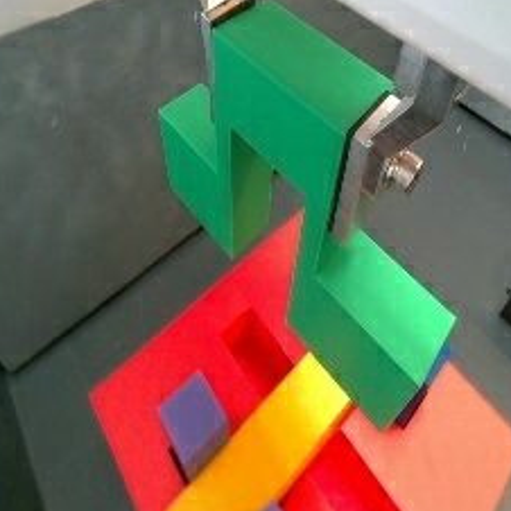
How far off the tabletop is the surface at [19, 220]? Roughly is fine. It's 7 cm up.
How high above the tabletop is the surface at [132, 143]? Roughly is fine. It's 8 cm up.
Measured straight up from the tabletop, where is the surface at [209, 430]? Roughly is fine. Its height is 11 cm.
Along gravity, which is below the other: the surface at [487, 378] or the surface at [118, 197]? The surface at [487, 378] is lower.
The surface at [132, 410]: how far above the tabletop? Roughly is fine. Its height is 6 cm.
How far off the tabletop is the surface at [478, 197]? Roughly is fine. It's 0 cm up.
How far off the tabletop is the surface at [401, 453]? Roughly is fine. Its height is 5 cm.
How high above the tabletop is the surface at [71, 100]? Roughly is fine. It's 12 cm up.
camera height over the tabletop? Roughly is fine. The camera is at 32 cm.
